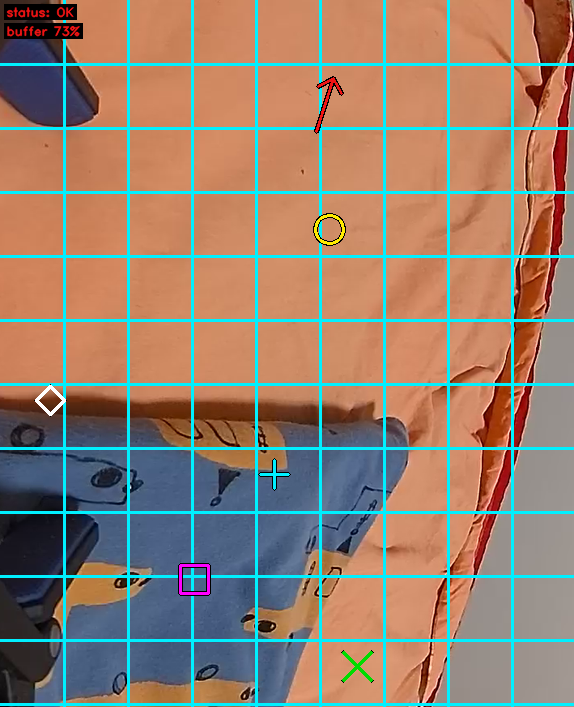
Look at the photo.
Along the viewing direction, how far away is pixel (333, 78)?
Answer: 21.5 cm.
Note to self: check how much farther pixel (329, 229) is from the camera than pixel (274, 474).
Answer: 3.4 cm.
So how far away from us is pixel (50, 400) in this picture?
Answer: 15.7 cm.
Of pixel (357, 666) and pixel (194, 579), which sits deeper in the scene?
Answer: Pixel (357, 666).
